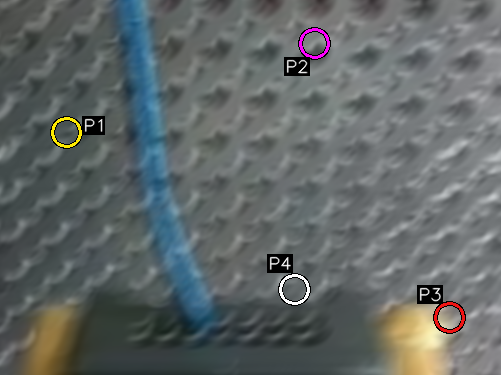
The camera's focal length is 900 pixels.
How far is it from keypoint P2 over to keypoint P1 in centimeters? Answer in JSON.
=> {"estimate_cm": 11.2}
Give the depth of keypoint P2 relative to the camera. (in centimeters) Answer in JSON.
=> {"estimate_cm": 36.0}
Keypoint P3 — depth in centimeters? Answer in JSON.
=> {"estimate_cm": 41.1}
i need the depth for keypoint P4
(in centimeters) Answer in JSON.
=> {"estimate_cm": 41.0}
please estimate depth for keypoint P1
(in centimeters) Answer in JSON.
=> {"estimate_cm": 38.4}
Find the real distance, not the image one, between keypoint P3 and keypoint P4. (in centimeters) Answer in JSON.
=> {"estimate_cm": 7.1}
